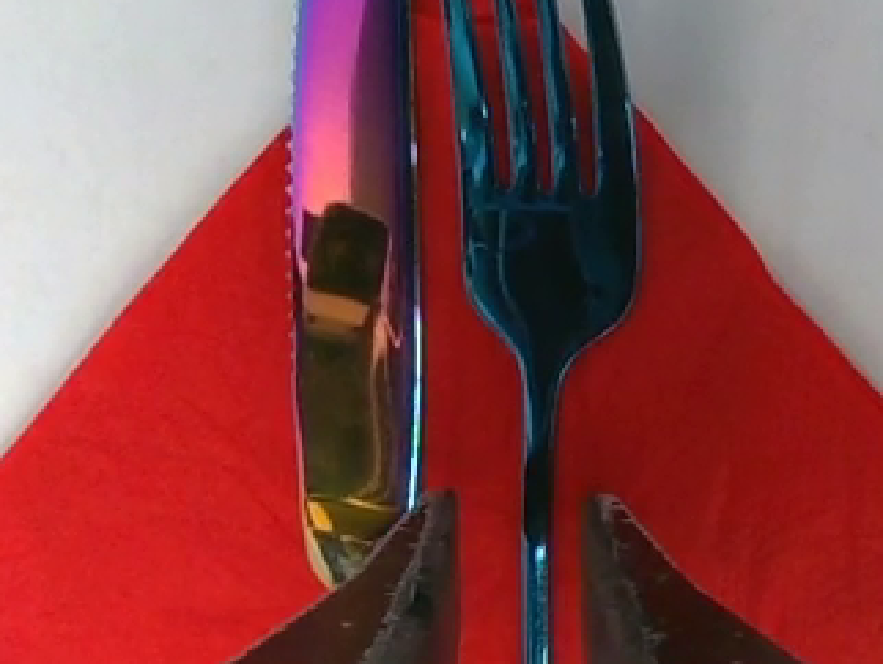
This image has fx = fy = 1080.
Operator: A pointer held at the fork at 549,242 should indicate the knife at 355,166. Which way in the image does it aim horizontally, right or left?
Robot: left
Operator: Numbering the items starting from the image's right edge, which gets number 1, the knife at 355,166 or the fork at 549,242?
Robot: the fork
